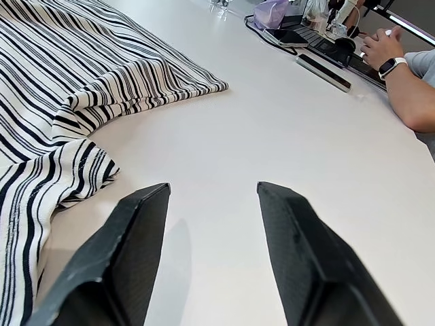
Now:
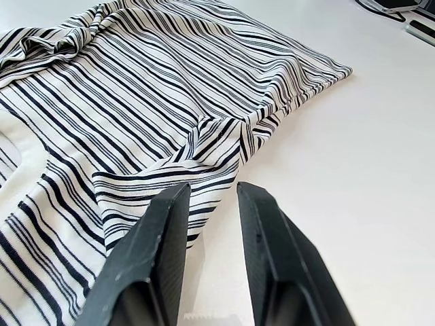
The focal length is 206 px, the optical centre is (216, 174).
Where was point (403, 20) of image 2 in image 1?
[295, 53]
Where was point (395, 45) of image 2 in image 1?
[283, 72]
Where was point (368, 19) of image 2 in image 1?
[263, 49]
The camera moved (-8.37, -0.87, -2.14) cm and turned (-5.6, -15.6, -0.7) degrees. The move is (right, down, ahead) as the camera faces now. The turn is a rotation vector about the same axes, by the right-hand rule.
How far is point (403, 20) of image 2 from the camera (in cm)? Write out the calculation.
Match in image 1: (295, 53)
Lens distortion: too large to triangulate
Depth ≈ 45.3 cm
